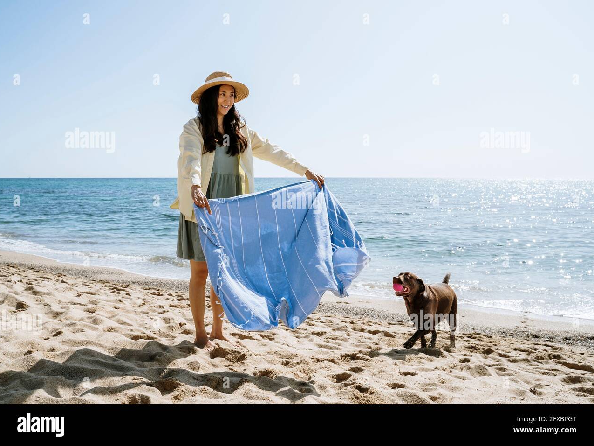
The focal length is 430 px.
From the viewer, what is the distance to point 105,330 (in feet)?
13.1

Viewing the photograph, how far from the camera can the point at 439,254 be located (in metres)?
11.5

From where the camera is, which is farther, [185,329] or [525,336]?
[525,336]

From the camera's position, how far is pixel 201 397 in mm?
2730

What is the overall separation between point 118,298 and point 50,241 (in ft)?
32.1

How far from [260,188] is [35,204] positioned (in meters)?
34.8

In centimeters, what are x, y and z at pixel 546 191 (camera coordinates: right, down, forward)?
(3331, -414, 5686)

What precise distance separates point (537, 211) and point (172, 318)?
2709cm

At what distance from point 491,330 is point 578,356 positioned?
119cm

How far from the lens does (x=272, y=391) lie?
293 centimetres

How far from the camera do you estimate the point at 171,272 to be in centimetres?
897

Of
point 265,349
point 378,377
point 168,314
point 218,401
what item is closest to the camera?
point 218,401

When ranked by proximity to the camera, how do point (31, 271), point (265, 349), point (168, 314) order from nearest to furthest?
point (265, 349), point (168, 314), point (31, 271)

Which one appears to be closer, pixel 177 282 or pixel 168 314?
pixel 168 314

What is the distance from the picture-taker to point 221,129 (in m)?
3.63

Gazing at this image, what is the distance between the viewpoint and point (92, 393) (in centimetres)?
267

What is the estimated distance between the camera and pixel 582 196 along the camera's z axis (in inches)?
1722

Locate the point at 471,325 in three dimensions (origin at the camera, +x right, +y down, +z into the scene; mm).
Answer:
(2331, 1371, 5677)

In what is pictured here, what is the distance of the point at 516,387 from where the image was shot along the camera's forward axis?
3245mm

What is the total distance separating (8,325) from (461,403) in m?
3.88

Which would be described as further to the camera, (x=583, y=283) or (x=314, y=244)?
(x=583, y=283)

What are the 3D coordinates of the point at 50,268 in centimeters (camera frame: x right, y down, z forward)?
(-496, 91, 854)

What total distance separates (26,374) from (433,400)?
9.05 ft
